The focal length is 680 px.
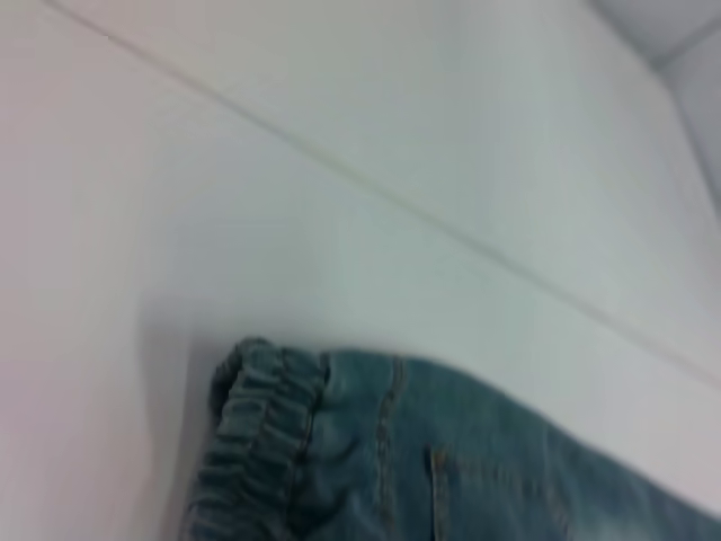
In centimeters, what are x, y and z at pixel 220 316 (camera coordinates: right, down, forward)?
(-5.7, 1.8, 29.6)

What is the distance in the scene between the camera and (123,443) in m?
0.244

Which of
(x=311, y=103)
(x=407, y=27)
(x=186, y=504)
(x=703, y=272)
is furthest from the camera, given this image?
(x=703, y=272)

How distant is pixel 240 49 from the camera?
379 mm

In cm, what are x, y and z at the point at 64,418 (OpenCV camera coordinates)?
(-9.7, 4.9, 23.3)

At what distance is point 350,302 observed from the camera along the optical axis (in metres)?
0.355

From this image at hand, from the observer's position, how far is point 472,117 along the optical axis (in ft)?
1.783

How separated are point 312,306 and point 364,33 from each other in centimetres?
23.5

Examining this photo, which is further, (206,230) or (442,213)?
(442,213)

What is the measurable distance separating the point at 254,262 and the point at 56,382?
0.356 ft

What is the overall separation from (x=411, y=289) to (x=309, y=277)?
0.255ft

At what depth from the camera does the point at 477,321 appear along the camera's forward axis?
428 mm

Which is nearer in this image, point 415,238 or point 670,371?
point 415,238

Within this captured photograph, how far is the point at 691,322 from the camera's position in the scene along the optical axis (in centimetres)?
69.2

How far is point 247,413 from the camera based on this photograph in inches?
10.66

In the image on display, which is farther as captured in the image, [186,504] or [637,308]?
[637,308]

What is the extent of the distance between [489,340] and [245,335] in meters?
0.186

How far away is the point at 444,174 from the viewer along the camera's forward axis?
18.70 inches

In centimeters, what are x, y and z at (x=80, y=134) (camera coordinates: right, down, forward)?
(-11.2, -5.7, 28.5)

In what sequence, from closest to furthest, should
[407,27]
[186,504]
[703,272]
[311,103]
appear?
[186,504]
[311,103]
[407,27]
[703,272]

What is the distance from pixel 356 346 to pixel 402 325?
0.042m

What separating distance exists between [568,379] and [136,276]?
0.319 meters

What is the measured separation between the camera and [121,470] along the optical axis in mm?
240
